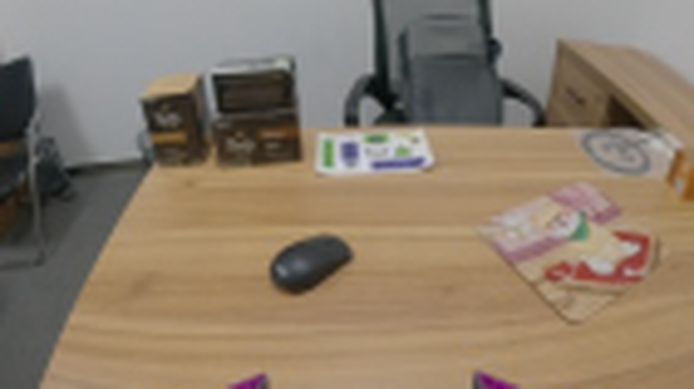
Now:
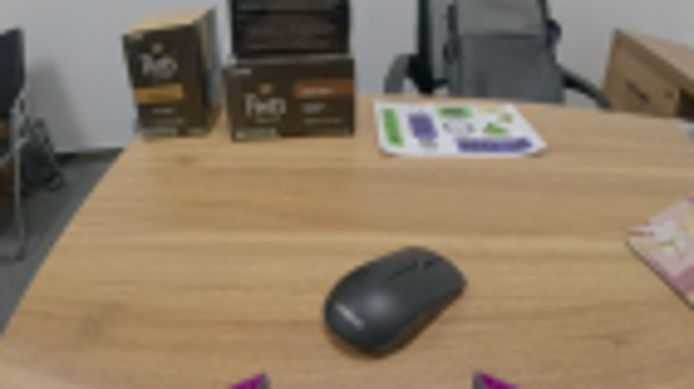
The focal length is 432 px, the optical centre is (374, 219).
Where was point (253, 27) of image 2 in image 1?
[229, 91]
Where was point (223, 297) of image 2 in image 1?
[216, 266]
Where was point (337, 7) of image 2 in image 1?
[284, 77]
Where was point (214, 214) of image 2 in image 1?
[209, 218]
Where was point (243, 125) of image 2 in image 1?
[227, 158]
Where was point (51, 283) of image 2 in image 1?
[107, 264]
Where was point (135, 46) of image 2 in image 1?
[150, 107]
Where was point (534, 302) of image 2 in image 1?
[395, 266]
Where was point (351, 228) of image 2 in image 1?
[291, 224]
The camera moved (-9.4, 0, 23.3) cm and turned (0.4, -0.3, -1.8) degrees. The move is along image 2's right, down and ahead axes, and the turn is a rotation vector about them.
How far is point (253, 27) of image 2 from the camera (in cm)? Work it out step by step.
Match in image 1: (229, 91)
Lens distortion: too large to triangulate
Depth by eye ~ 41.7 cm
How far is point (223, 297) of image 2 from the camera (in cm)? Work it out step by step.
Match in image 1: (216, 266)
Lens distortion: too large to triangulate
Depth by eye ~ 30.5 cm
